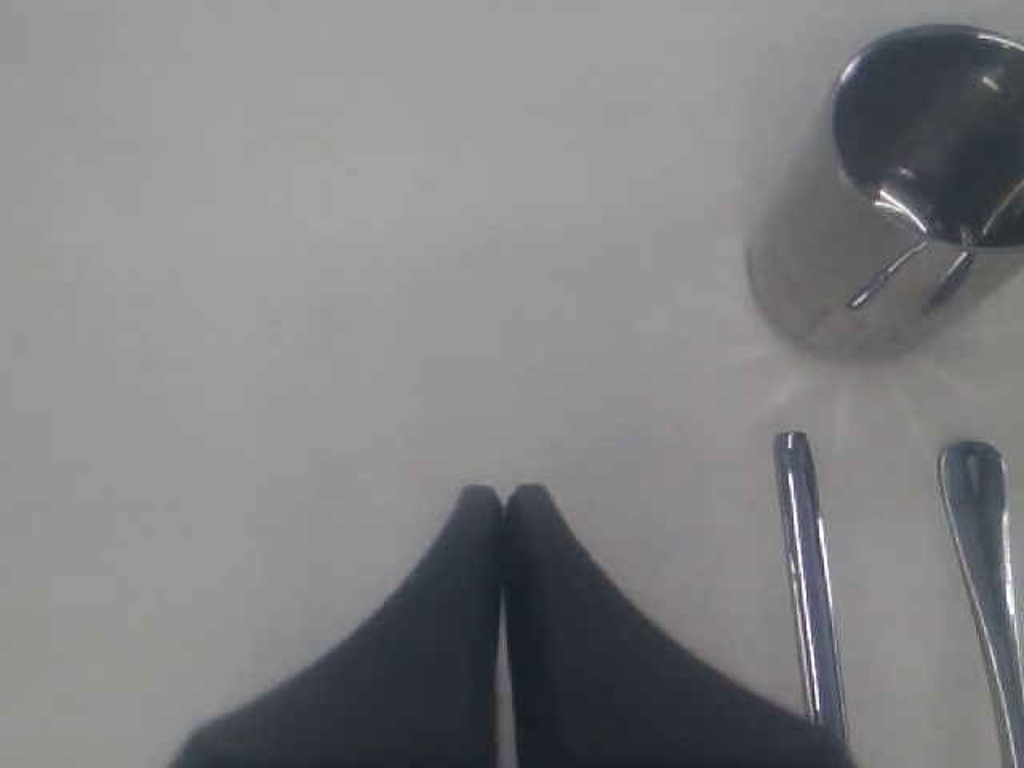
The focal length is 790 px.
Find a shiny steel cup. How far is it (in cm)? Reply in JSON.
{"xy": [893, 228], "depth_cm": 19.9}
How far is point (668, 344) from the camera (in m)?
0.269
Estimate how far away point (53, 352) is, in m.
0.277
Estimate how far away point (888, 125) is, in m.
0.245
